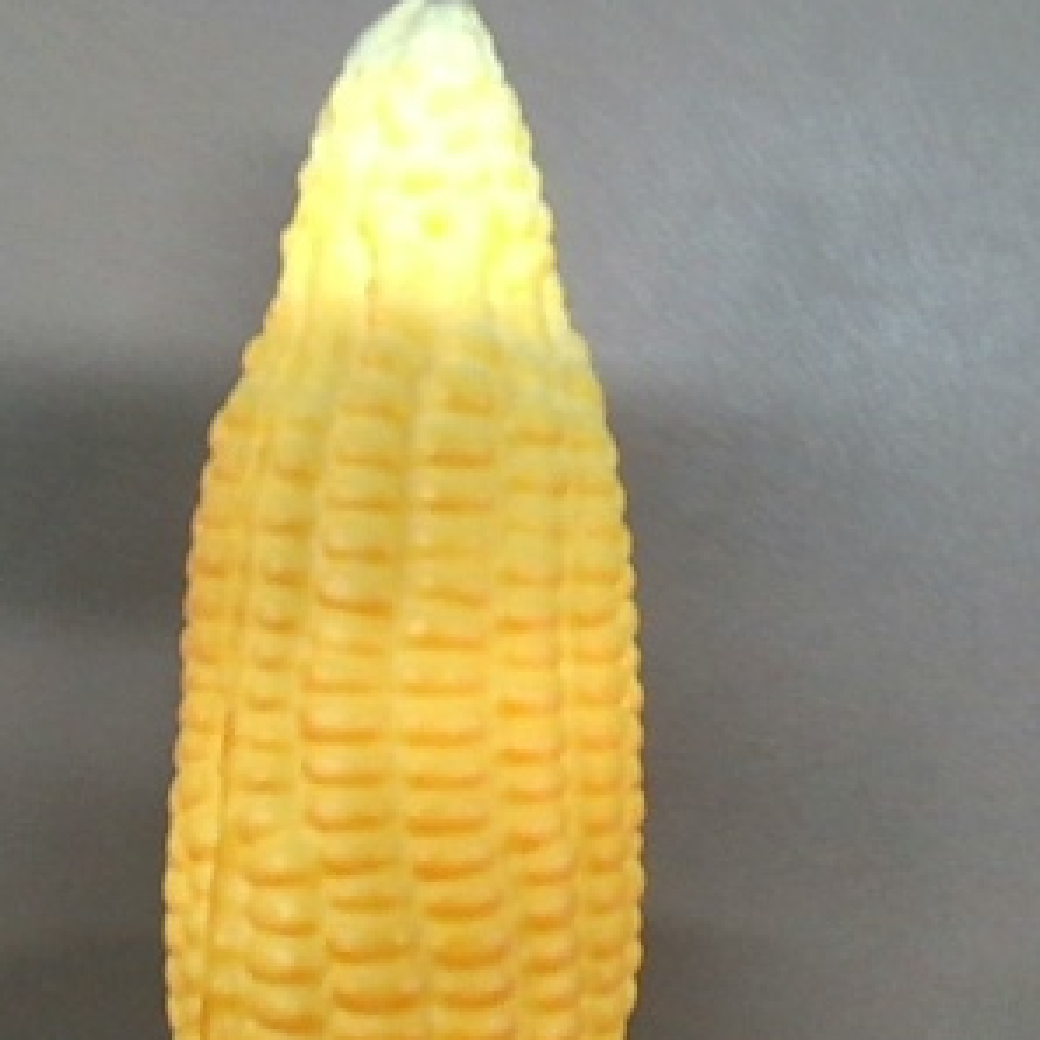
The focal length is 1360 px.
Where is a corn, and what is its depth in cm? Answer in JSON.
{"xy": [400, 880], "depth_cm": 11.6}
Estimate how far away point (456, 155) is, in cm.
12.3
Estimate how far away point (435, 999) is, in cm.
11.8
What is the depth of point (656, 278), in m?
0.171
